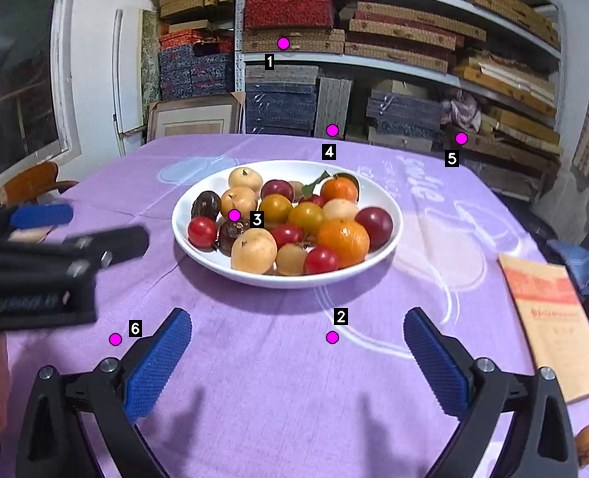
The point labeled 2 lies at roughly 7.4 inches from the camera.
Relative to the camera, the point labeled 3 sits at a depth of 10.6 inches.
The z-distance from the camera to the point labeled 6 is 6.6 inches.
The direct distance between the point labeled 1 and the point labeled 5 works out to 39.4 inches.
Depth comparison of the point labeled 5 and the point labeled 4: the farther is the point labeled 4.
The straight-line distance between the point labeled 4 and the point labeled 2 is 51.3 inches.
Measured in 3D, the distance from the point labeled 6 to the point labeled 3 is 6.8 inches.
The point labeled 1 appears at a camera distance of 40.3 inches.
